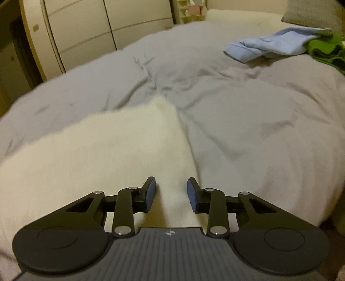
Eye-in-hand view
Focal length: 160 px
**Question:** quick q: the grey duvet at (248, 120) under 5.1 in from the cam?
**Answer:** Nope

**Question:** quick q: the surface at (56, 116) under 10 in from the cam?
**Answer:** Nope

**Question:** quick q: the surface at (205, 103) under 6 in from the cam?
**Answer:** Nope

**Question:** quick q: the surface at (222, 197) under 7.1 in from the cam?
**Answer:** Yep

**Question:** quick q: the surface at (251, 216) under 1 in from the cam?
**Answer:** Nope

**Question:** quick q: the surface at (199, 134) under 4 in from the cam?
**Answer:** Nope

